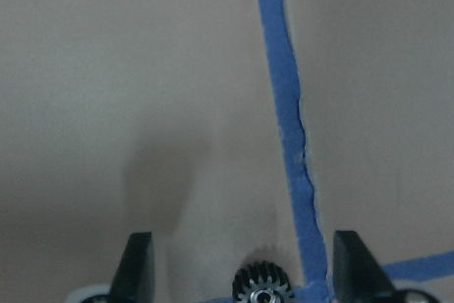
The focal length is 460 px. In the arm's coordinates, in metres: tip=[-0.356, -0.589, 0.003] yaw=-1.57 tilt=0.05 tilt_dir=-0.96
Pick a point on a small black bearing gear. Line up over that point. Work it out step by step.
Small black bearing gear: at (262, 296)
Spot straight below the gripper: (239, 243)
Gap right in the picture ≈ 0.007 m
Gap up in the picture ≈ -0.018 m
Picture right, in the arm's axes = (cos(yaw), sin(yaw)) = (cos(-1.57), sin(-1.57)) = (0.001, -1.000)
Picture up, in the arm's axes = (-sin(yaw), cos(yaw)) = (1.000, 0.001)
Move = gap right × picture right + gap up × picture up = 0.007 × (0.001, -1.000) + (-0.018) × (1.000, 0.001) = (-0.018, -0.007) m
Goal = tip + move = (-0.356, -0.589) + (-0.018, -0.007) = (-0.374, -0.596) m
Distance to move = √((-0.018)² + (-0.007)²) = 0.019 m
Lined up before moving (within 0.02 m)? 0.019 < 0.02, so yes
